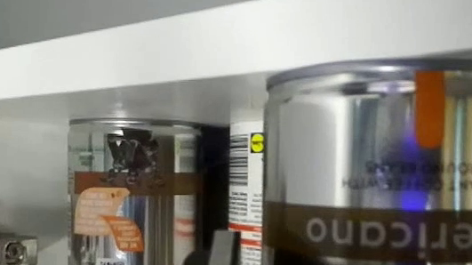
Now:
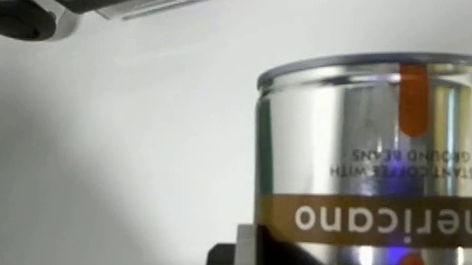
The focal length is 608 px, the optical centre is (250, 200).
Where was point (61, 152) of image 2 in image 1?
out of view
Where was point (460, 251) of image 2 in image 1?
moved
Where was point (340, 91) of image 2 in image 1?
moved
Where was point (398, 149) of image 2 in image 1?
moved
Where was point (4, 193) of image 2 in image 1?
out of view
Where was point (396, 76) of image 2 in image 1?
moved
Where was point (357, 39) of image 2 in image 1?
out of view
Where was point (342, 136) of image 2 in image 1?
moved
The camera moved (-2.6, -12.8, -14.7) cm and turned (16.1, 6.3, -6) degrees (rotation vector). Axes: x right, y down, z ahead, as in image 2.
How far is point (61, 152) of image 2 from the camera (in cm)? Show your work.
Match in image 1: out of view, so can't triangulate
Estimated depth ≈ 86.7 cm
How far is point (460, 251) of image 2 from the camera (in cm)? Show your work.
Match in image 1: it moved, so can't triangulate
Estimated depth ≈ 14.0 cm
